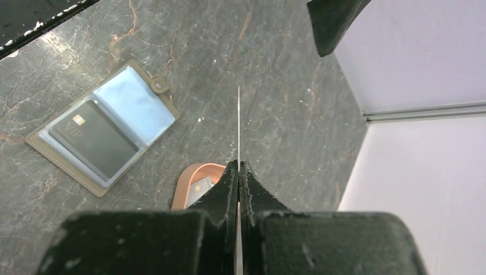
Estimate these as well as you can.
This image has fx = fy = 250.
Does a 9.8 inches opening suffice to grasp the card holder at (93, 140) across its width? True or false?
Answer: True
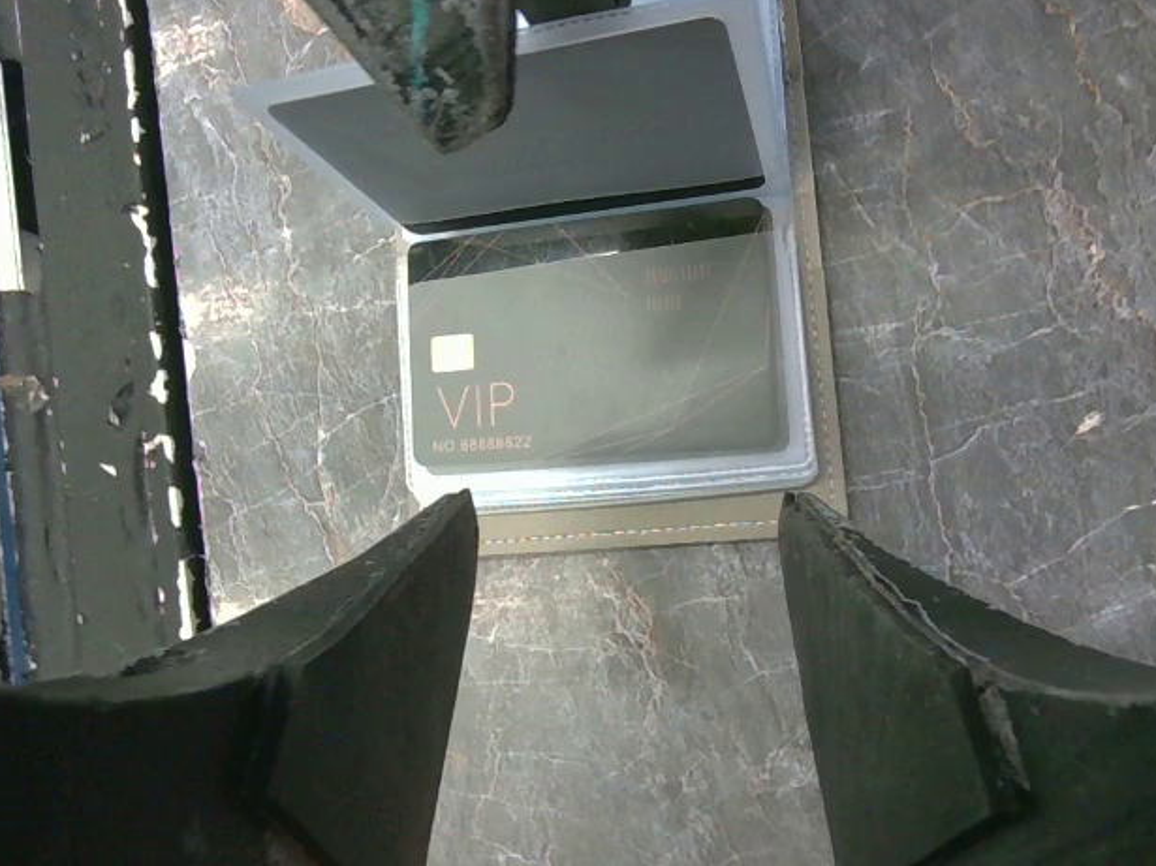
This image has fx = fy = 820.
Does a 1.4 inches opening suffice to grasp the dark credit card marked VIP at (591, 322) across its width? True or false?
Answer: False
